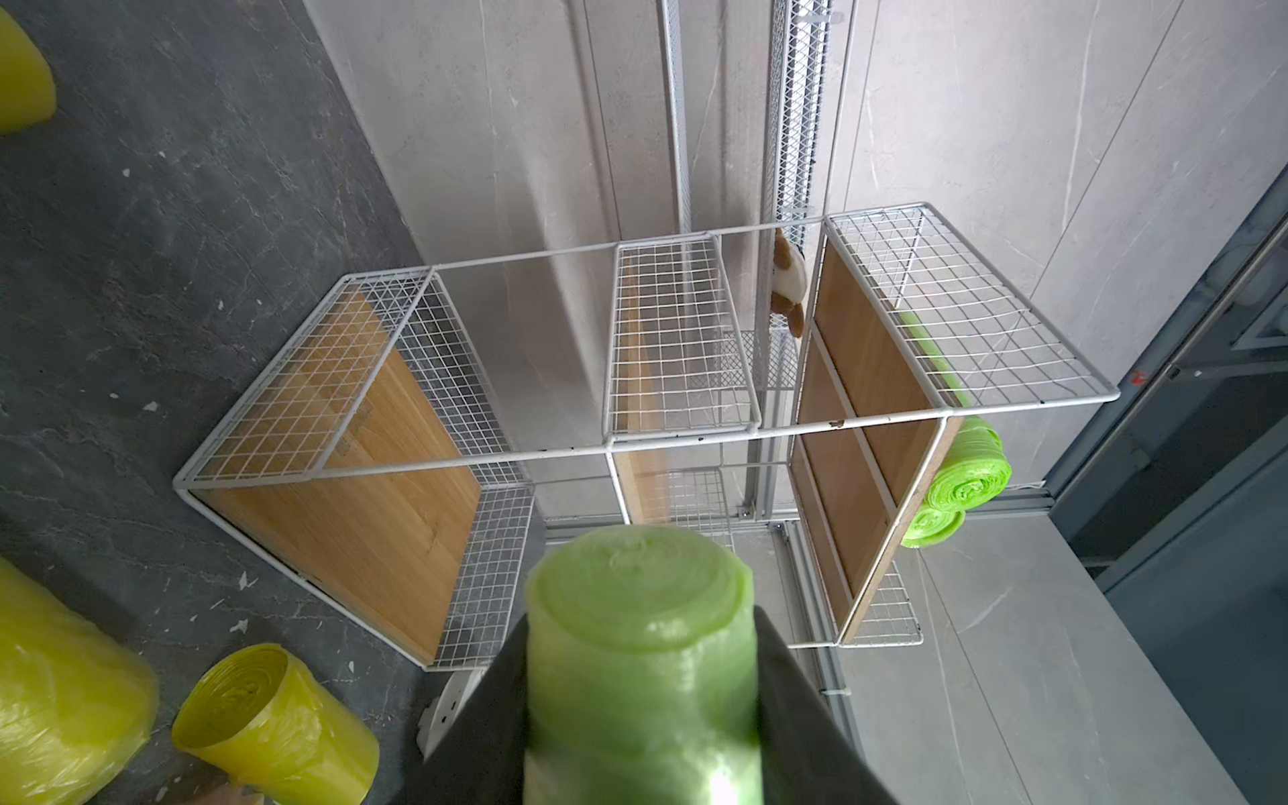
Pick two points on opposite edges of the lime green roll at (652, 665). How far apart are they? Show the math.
Actual span ≈ 3.7 cm
Opposite edges: (527, 665), (756, 665)
Apparent span = 756 - 527 = 229 px
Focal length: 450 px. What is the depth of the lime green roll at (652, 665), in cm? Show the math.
Depth = focal length * actual span / apparent span = 450 * 3.7 / 229 = 7.3 cm
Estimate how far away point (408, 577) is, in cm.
41.9
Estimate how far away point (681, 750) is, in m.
0.065
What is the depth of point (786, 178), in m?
0.454
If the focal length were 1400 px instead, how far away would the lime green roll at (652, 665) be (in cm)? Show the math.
Depth = focal length * actual span / apparent span = 1400 * 3.7 / 229 = 22.6 cm
